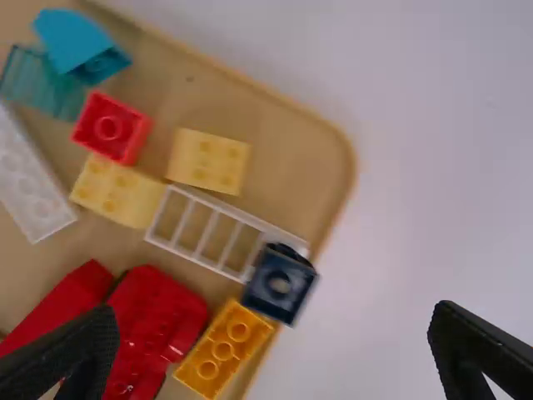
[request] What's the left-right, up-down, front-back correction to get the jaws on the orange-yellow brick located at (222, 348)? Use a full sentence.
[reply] For the tool tip to get to the orange-yellow brick located at (222, 348), move it 33 millimeters left, 102 millimeters down and 75 millimeters forward.
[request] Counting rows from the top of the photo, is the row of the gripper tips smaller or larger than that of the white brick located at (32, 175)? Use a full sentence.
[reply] The row number is larger for the gripper tips.
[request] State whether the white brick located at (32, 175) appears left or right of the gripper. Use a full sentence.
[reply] To center on the white brick located at (32, 175), the arm must translate left.
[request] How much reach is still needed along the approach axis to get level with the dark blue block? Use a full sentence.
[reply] The fingertips would draw level with the dark blue block after a forward move of 69 millimeters.
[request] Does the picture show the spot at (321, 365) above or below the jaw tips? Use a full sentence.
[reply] In the picture, the spot at (321, 365) is below the jaw tips.
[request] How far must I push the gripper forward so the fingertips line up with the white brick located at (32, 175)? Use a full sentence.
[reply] To be level with the white brick located at (32, 175), the gripper must still advance 115 millimeters.
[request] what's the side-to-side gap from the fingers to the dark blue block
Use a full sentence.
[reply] Lining my fingers up with the dark blue block takes a sideways move of 3 millimeters right.
